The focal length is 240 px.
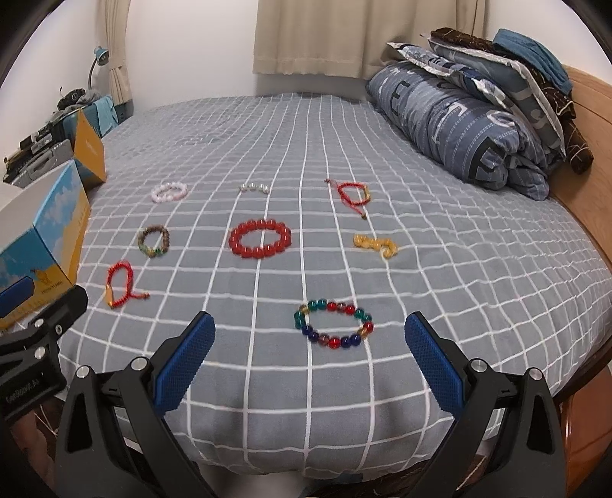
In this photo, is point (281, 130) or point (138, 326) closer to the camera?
point (138, 326)

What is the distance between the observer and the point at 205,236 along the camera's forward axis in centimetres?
28.8

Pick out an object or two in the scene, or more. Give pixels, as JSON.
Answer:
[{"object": "wooden headboard", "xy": [585, 192]}, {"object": "multicoloured bead bracelet", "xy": [334, 324]}, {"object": "red bead bracelet", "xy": [261, 239]}]

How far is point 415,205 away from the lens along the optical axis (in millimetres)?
370

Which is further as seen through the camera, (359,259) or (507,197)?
(507,197)

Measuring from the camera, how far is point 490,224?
0.34 meters

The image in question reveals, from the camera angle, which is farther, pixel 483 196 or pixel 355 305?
pixel 483 196

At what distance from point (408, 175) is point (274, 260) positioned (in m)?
0.37

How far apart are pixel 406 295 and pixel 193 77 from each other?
1.44 meters

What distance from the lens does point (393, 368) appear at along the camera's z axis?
0.17 m

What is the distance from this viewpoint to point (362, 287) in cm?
24.5

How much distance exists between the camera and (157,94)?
0.95 meters

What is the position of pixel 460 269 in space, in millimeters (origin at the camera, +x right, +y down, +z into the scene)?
(196, 26, 266)

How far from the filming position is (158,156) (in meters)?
0.55

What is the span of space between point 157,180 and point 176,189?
0.314 feet

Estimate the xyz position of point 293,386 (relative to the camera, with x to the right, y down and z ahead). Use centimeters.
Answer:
(-1.4, 10.6, 16.1)

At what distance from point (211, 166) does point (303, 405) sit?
0.49 metres

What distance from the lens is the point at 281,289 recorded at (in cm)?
23.8
